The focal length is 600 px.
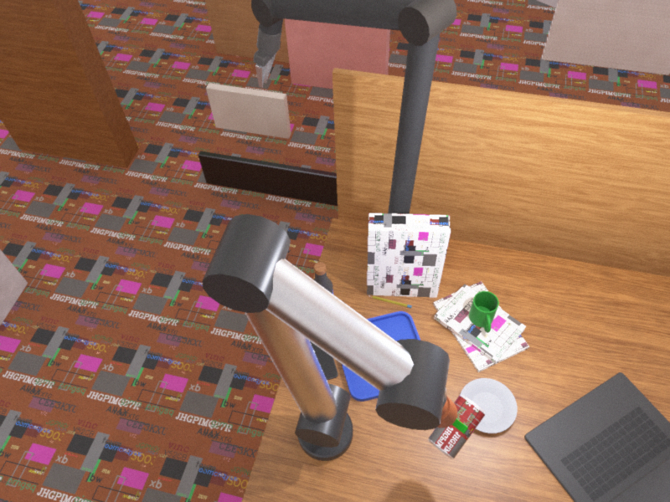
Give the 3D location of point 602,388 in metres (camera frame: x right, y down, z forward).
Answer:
(0.697, 0.359, 1.563)

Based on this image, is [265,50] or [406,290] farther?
[406,290]

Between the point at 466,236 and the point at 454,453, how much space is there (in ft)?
3.019

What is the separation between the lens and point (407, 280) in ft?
5.541

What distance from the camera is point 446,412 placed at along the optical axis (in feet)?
3.670

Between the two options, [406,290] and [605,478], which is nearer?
[605,478]

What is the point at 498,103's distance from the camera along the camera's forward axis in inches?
61.06

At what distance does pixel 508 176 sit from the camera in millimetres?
1747

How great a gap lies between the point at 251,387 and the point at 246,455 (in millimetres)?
274

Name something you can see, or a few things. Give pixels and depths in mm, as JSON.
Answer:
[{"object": "box", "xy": [406, 253], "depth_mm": 1585}, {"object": "book", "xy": [476, 335], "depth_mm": 1644}, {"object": "can", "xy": [451, 435], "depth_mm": 1244}, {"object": "laptop", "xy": [608, 446], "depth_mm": 1476}]

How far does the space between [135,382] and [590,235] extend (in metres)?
1.826

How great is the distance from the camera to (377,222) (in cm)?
152.4

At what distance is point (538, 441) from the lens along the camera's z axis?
1.488m

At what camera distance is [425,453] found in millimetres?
1492

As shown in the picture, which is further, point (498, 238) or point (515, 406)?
point (498, 238)

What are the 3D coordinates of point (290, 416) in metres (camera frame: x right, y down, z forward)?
(-0.116, 0.429, 1.557)

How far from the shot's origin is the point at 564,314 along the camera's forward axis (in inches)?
67.24

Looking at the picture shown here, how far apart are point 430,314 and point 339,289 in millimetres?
273
